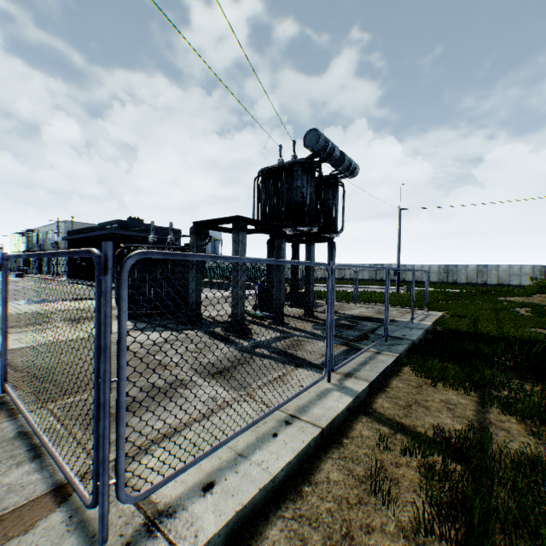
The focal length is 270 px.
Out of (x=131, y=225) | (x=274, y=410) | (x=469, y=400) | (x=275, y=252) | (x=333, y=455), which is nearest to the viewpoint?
(x=333, y=455)

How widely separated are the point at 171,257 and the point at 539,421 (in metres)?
5.60

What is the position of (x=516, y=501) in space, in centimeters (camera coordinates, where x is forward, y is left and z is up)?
(240, -214, -201)

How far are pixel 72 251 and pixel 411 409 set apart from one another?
16.7 feet

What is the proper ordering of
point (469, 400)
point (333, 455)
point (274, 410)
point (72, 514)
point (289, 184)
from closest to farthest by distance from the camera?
point (72, 514) < point (333, 455) < point (274, 410) < point (469, 400) < point (289, 184)

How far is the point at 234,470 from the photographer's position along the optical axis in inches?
109

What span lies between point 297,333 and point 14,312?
11.8m

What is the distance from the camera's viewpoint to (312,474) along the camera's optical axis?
2.97m

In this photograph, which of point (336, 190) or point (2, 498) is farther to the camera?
point (336, 190)

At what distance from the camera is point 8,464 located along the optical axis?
2781 millimetres

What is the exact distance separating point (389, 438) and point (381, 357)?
122 inches

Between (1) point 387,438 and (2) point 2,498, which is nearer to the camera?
(2) point 2,498

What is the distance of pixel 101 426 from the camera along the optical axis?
199 centimetres

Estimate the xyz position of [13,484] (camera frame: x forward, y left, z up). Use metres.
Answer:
(2.54, 2.41, -1.96)

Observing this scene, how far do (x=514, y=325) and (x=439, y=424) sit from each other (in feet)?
33.0

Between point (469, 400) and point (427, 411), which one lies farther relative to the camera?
point (469, 400)

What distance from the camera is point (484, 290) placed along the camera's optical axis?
17781 millimetres

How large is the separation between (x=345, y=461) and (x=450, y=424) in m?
1.95

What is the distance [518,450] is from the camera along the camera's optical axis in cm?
315

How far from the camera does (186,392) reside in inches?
177

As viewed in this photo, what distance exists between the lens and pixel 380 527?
2.37 m

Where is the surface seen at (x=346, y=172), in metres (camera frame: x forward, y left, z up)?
(12.89, -3.48, 4.73)

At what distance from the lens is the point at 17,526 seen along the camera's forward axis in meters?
2.12
